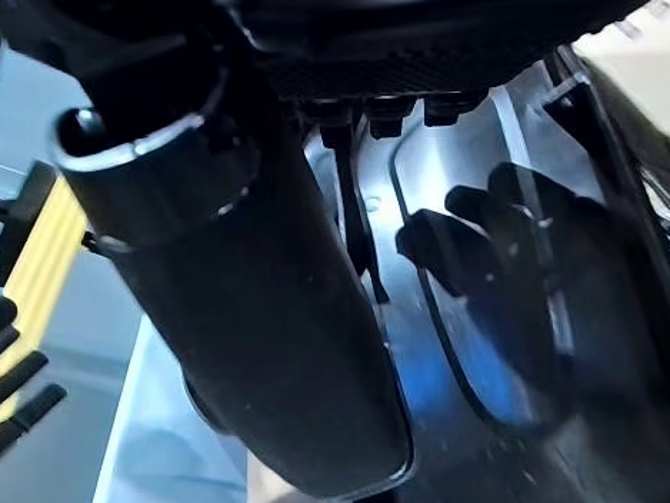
dist the spot at <419, 27> to the spot at <290, 229> (inches) ... 1.2
Euclidean distance the spot at <226, 353> to the spot at <262, 212> (inches) ... 0.9
lens-to-spot at <290, 229> distance (inches) ... 2.4
viewer distance to the spot at <250, 292> (inches) ... 2.4
depth to the spot at <206, 383> (inches) ... 2.8
the spot at <226, 353> observed depth (inches) ... 2.6
